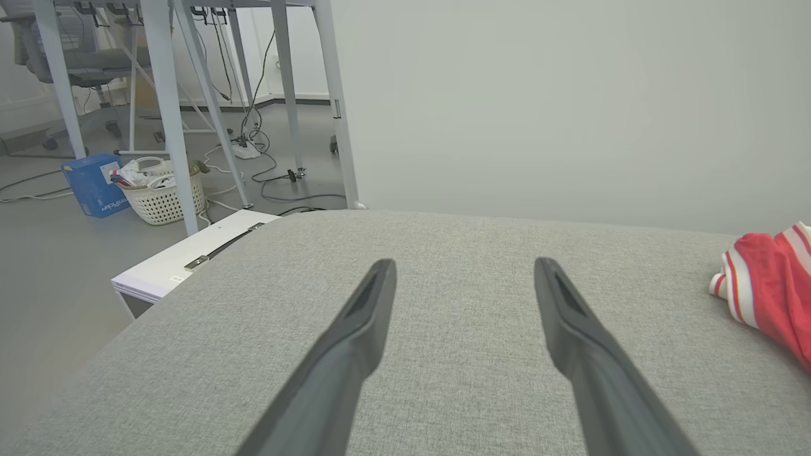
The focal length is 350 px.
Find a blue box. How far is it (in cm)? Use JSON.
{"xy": [98, 194], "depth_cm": 116.7}
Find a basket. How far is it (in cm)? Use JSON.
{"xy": [152, 201], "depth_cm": 111.4}
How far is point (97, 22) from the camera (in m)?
1.78
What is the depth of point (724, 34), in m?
0.48
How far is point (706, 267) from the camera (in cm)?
34.5
